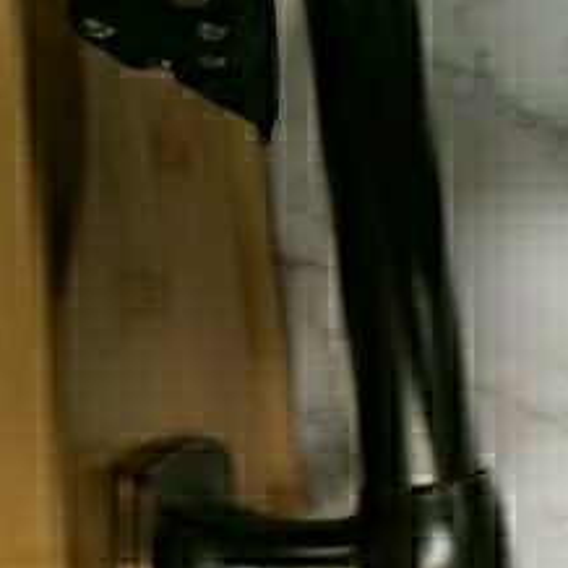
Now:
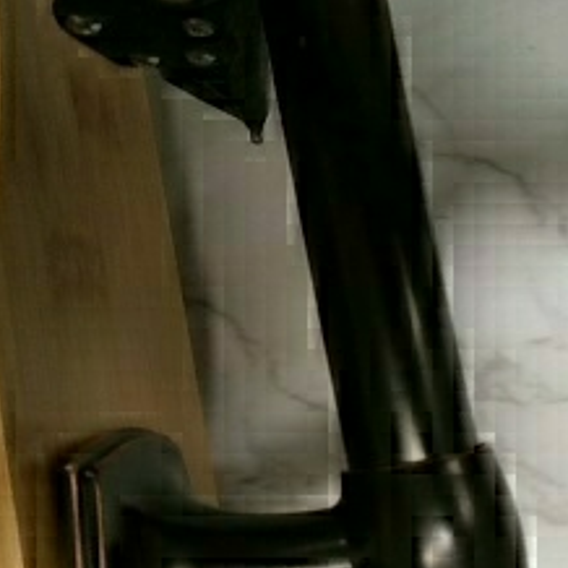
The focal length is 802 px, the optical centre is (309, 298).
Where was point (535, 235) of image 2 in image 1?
out of view
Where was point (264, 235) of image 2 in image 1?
hidden
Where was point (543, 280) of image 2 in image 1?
out of view
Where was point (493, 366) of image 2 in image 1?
out of view
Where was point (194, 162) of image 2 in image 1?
hidden
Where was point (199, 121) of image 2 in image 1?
hidden
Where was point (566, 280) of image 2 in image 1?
out of view
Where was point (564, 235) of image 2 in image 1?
out of view
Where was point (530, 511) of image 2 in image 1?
out of view
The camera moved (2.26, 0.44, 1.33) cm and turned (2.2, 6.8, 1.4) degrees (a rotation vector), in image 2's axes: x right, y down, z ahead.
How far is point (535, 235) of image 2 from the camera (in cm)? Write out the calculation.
Match in image 1: out of view, so can't triangulate
Estimated depth ≈ 21.4 cm
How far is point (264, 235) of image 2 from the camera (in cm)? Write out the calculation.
Match in image 1: hidden, so can't triangulate
Estimated depth ≈ 22.4 cm
